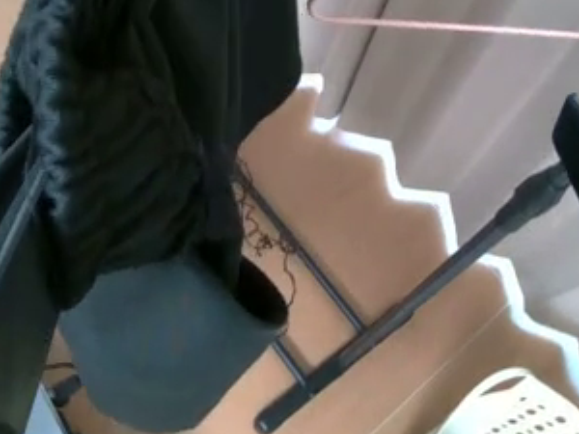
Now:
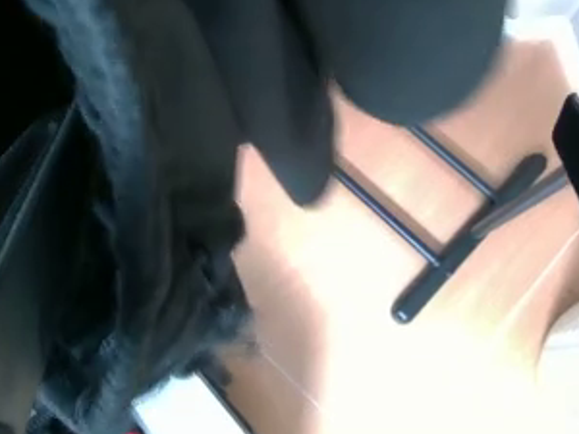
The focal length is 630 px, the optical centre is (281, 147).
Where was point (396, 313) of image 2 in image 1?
[258, 423]
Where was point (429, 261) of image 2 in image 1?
[297, 379]
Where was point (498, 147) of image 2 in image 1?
[372, 294]
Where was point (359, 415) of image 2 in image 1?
out of view
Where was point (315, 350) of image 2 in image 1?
out of view
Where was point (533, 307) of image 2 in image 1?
out of view
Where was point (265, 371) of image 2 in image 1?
out of view
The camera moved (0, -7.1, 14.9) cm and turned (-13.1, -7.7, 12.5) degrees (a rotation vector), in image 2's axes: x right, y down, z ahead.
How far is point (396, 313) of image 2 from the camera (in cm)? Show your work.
In image 1: (258, 423)
Lens distortion: small
Corrected for the turn = (258, 423) rotated by (13.1, 7.7, -12.5) degrees = (383, 257)
Shift in y = 257 - 313 = -56 px
Pixels from centre = 257 - 147 = 110 px
Depth = (focal length * move down - pixels from centre * move ahead) / shift = (630 * (-7.1) - 110 * 14.9) / (-56) = (-4473 - 1639) / (-56) = -6112 / (-56) = 109.1 cm
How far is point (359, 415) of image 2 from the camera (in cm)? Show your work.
In image 1: out of view, so can't triangulate
Depth by eye: about 106.6 cm
